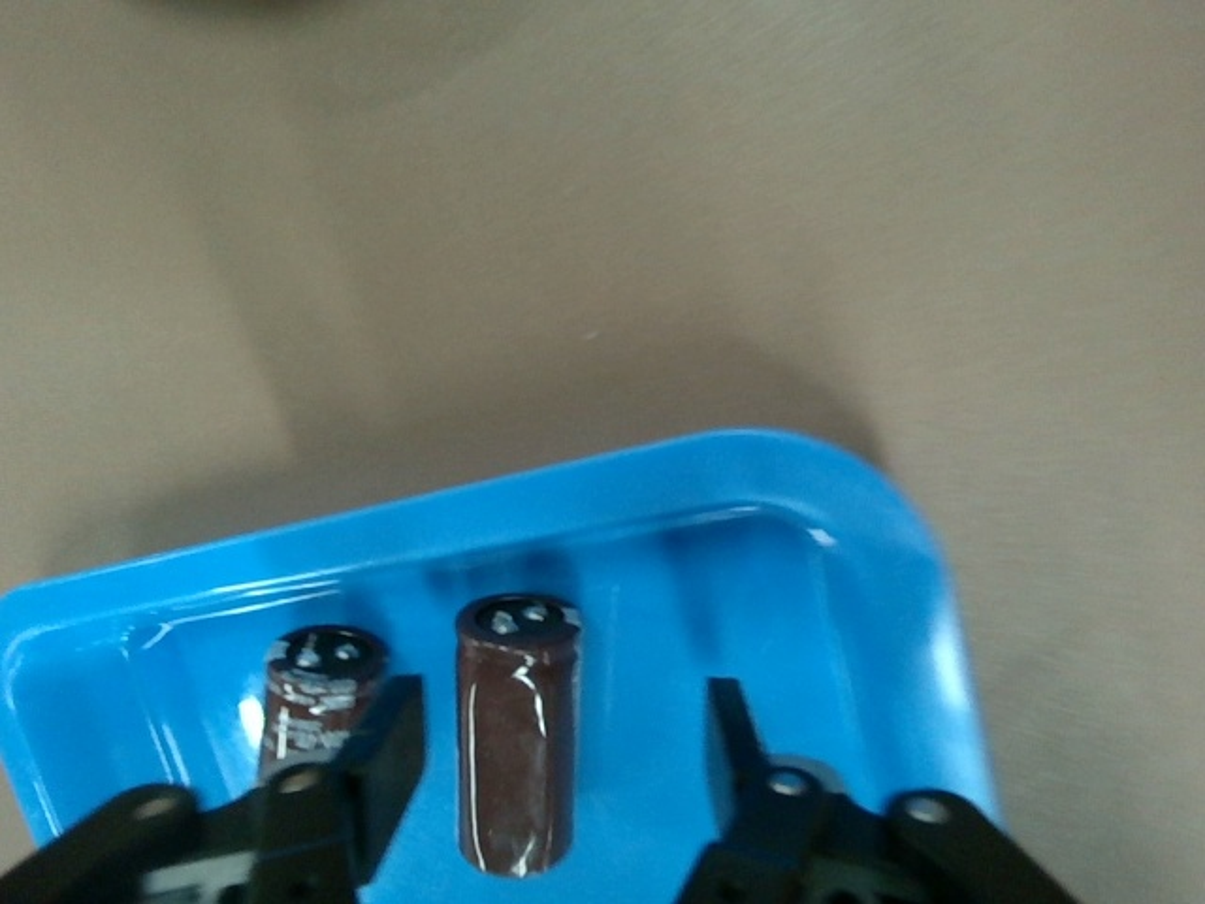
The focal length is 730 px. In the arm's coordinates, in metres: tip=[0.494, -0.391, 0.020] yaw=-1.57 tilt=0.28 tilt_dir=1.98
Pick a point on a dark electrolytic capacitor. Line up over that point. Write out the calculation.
Dark electrolytic capacitor: at (516, 650)
Spot straight below the gripper: (562, 735)
Offset right in the image ≈ -0.007 m
Offset up in the image ≈ 0.023 m
Image right, in the arm's axes = (cos(yaw), sin(yaw)) = (cos(-1.57), sin(-1.57)) = (0.001, -1.000)
Image up, in the arm's axes = (-sin(yaw), cos(yaw)) = (1.000, 0.001)
Move = offset right × image right + offset up × image up = -0.007 × (0.001, -1.000) + 0.023 × (1.000, 0.001) = (0.023, 0.007) m
Goal = tip + move = (0.494, -0.391) + (0.023, 0.007) = (0.517, -0.384) m
Distance to move = √(0.023² + 0.007²) = 0.024 m
Already lined up (within 0.02 m)? 0.024 ≥ 0.02, so no
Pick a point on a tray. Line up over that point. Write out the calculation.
Tray: at (750, 556)
Spot straight below the gripper: (562, 735)
Offset right in the image ≈ 0.040 m
Offset up in the image ≈ 0.039 m
Image right, in the arm's axes = (cos(yaw), sin(yaw)) = (cos(-1.57), sin(-1.57)) = (0.001, -1.000)
Image up, in the arm's axes = (-sin(yaw), cos(yaw)) = (1.000, 0.001)
Move = offset right × image right + offset up × image up = 0.040 × (0.001, -1.000) + 0.039 × (1.000, 0.001) = (0.039, -0.040) m
Goal = tip + move = (0.494, -0.391) + (0.039, -0.040) = (0.533, -0.431) m
Distance to move = √(0.039² + (-0.040)²) = 0.056 m
Already lined up (within 0.02 m)? 0.056 ≥ 0.02, so no
